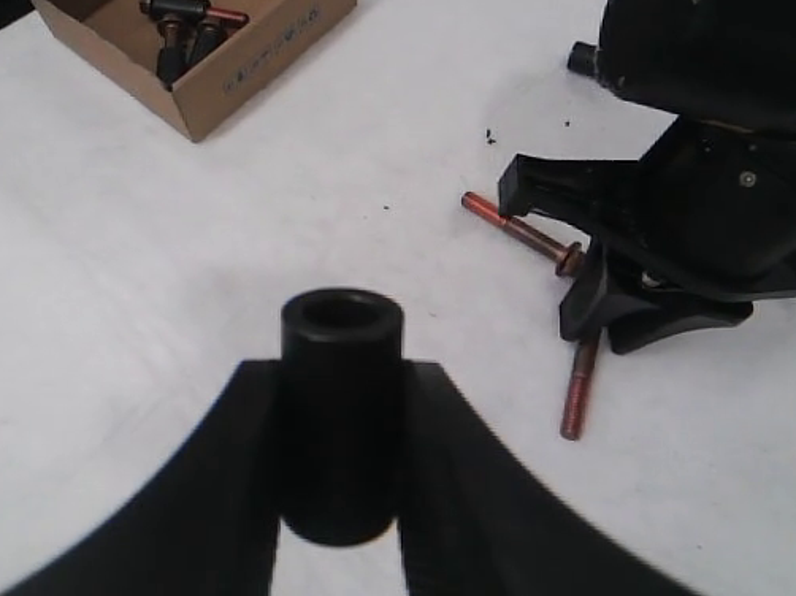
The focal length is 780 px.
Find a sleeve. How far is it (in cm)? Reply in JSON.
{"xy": [343, 447], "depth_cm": 10.5}
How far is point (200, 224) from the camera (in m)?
0.45
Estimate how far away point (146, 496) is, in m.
0.08
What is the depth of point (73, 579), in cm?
6.4
